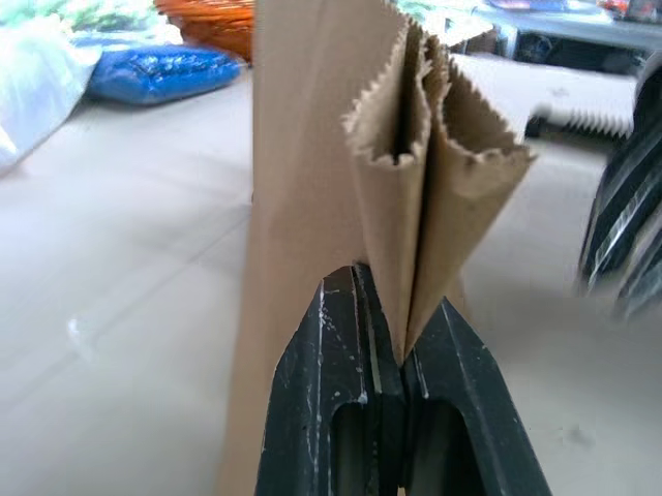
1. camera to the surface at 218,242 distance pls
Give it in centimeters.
The surface at 218,242 lies at roughly 25.7 centimeters from the camera.
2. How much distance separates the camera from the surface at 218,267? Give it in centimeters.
From the lens, the surface at 218,267 is about 23.7 centimeters away.
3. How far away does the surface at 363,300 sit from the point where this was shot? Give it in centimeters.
From the viewpoint of this photo, the surface at 363,300 is 7.3 centimeters away.
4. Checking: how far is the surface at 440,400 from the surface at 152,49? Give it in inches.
The surface at 440,400 and the surface at 152,49 sit about 19.5 inches from each other.
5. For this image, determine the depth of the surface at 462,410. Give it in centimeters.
The camera is separated from the surface at 462,410 by 5.5 centimeters.
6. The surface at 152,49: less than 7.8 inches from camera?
no
